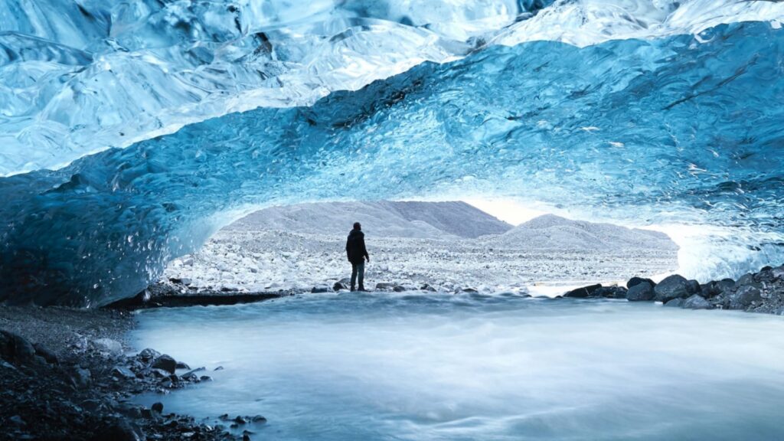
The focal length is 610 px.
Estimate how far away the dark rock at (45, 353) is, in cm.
425.8
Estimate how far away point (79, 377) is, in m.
3.955
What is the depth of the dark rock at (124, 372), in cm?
448.4
